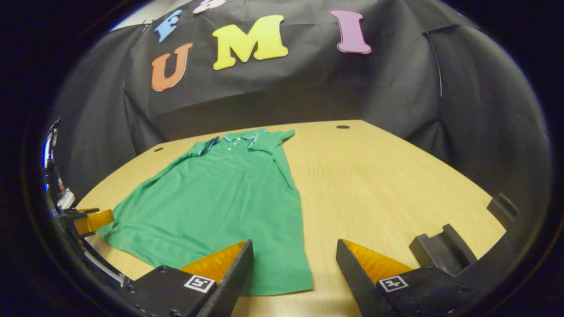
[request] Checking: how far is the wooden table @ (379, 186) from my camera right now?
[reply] Roughly 247 mm.
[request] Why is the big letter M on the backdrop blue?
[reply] The letter M is actually yellow, not blue.
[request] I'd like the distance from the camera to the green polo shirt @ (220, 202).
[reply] 266 mm or so.
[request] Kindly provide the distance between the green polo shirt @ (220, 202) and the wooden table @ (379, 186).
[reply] Close to 270 mm.
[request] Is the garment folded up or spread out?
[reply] Spread out flat
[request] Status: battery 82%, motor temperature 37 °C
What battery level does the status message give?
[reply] 82%
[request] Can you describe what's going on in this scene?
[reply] A piece of green clothing lies on a light wooden surface in front of a black cloth backdrop. Colourful letters are fixed to the backdrop, and black gripper parts with orange pads reach in from the bottom of the view.
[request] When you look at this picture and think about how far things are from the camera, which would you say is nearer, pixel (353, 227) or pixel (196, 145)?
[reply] Pixel (353, 227) is closest.
